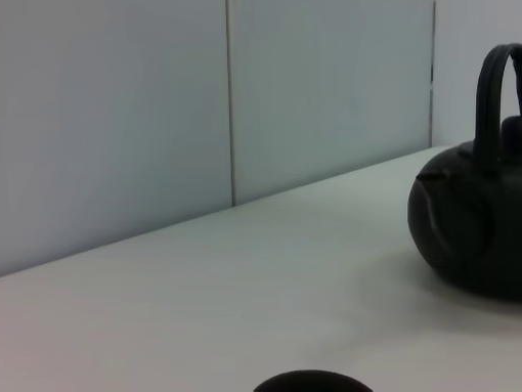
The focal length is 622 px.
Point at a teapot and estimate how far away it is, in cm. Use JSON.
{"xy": [490, 228], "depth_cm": 35.6}
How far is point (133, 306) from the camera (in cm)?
39.7
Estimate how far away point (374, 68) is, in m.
0.776
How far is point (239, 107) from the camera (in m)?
0.612
